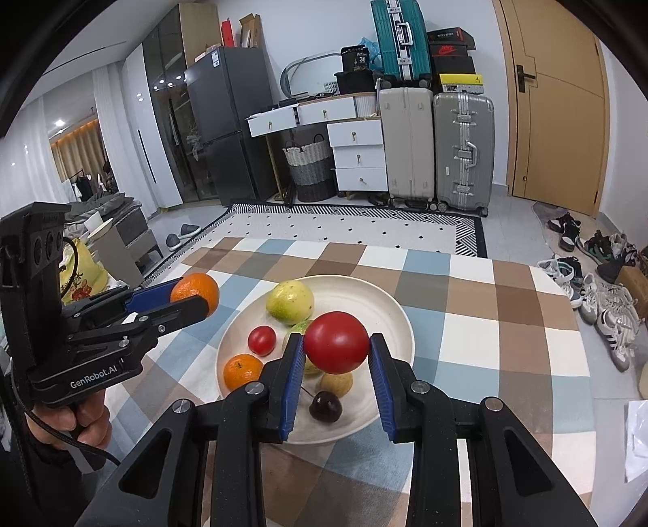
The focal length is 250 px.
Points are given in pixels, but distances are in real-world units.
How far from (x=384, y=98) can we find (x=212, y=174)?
1845 millimetres

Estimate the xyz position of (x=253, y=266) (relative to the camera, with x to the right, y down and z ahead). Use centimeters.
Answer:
(-14.8, -2.5, 43.3)

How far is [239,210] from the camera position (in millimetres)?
2148

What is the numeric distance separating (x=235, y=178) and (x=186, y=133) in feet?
3.392

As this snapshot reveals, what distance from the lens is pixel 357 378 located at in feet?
0.778

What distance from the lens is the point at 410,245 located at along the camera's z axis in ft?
4.353

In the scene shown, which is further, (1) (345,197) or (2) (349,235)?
(1) (345,197)

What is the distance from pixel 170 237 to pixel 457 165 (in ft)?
7.661

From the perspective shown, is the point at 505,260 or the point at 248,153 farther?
the point at 248,153

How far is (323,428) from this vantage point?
0.648 ft

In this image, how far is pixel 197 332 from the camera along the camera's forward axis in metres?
0.324

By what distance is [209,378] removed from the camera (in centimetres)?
26.1

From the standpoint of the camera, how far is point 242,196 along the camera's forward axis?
2194mm

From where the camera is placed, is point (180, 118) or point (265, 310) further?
point (180, 118)

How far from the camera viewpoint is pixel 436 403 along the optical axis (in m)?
0.067

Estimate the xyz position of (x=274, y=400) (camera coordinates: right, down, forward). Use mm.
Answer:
(-20, 39, 73)

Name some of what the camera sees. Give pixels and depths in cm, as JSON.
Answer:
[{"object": "yellow-green guava", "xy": [290, 302], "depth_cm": 27.7}, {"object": "kiwi", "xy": [337, 384], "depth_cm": 21.1}, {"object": "small tomato", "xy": [262, 341], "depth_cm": 26.2}, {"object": "red tomato", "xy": [336, 343], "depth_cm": 11.2}, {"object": "dark cherry", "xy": [325, 406], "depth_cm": 19.4}]

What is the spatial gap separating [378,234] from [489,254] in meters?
0.667
